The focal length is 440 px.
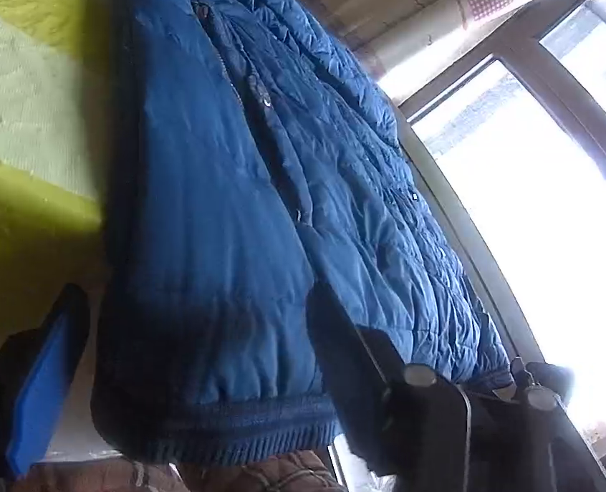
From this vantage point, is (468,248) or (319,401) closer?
(319,401)

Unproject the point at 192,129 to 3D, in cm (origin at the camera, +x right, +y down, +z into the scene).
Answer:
(-3.3, -3.5, 12.9)

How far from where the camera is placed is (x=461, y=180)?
1.233 metres

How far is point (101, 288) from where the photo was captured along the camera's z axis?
11.2 cm

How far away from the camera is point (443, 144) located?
4.234 ft

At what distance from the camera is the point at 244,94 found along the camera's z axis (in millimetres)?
194

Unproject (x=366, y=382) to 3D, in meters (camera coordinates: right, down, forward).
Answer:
(0.015, 0.029, 0.093)

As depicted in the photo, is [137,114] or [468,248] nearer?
[137,114]

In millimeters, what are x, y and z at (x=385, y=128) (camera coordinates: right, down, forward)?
(108, -142, 541)

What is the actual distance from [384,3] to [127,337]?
3.079 ft

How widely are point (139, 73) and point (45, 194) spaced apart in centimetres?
5.6

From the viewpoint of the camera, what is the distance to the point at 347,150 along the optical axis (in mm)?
281

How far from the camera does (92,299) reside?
0.113 meters

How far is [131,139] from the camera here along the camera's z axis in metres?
0.111

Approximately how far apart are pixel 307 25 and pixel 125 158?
0.370 metres

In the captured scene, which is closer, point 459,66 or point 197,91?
point 197,91

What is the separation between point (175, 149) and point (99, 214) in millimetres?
30

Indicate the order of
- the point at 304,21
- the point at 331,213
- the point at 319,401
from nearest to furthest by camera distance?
the point at 319,401, the point at 331,213, the point at 304,21

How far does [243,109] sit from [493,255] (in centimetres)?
64.5

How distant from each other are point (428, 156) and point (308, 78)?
1.769 feet

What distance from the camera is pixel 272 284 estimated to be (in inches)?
5.14

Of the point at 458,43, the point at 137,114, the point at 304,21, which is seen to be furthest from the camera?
the point at 458,43

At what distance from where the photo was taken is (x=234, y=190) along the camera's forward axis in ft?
0.440
